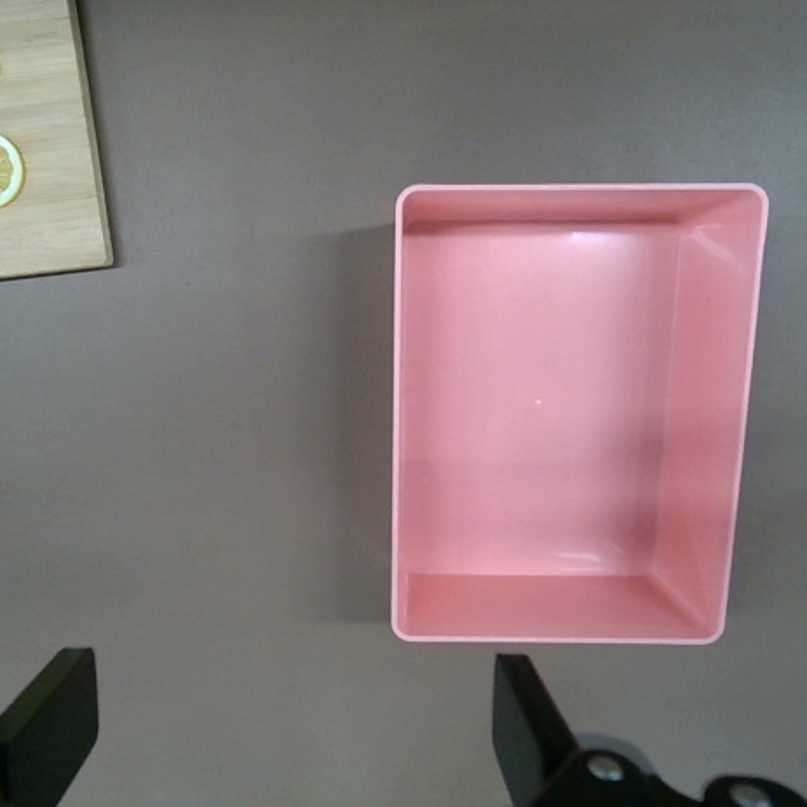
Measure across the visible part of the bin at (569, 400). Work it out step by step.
Actual size ≈ 25.7 cm
Edges: (392, 411), (746, 415)
Size in pixels = sqrt((746 - 392)^2 + (415 - 411)^2) = 354 px
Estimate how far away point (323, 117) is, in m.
0.525
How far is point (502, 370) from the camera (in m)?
0.553
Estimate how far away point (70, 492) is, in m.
0.585
